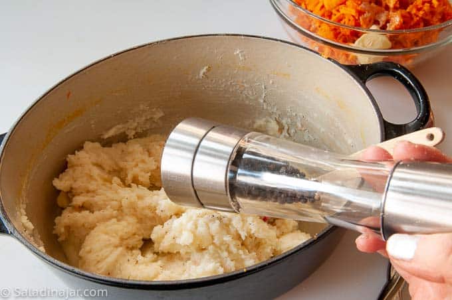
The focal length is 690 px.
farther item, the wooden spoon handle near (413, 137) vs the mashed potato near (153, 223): The mashed potato.
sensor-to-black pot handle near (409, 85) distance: 54 cm.
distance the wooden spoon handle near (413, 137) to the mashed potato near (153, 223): 24 cm.
